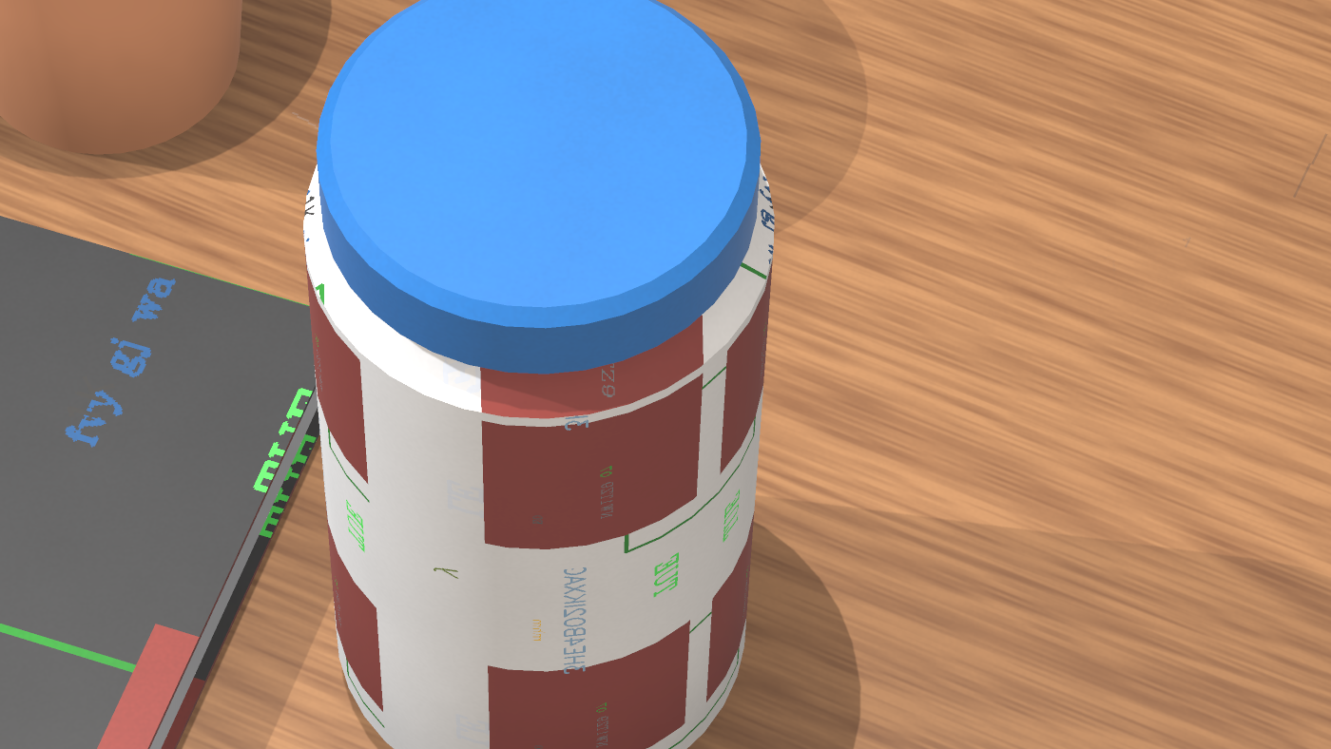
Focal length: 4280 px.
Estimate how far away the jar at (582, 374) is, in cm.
61.3
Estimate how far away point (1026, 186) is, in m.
0.756
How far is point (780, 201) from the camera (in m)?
0.753
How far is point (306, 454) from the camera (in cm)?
72.0
